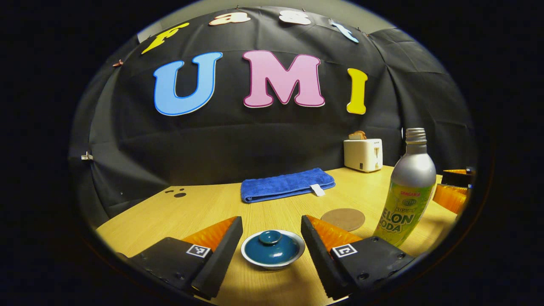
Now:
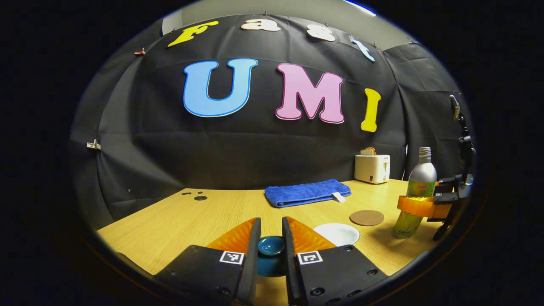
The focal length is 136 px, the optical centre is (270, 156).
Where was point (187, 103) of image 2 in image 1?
[157, 104]
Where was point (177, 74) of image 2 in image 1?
[149, 78]
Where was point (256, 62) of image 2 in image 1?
[220, 54]
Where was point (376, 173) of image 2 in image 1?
[367, 160]
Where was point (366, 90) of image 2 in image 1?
[349, 70]
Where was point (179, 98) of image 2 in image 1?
[151, 101]
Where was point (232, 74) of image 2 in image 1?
[197, 70]
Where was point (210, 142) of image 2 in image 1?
[183, 140]
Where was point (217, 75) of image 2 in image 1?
[183, 73]
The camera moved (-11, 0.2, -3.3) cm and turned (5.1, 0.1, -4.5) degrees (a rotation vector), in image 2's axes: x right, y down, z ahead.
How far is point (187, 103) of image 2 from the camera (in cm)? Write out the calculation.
Same point in image 1: (157, 104)
Lens distortion: too large to triangulate
Estimated depth ≈ 44.2 cm
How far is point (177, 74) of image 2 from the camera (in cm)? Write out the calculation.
Same point in image 1: (149, 78)
Lens distortion: too large to triangulate
Estimated depth ≈ 39.2 cm
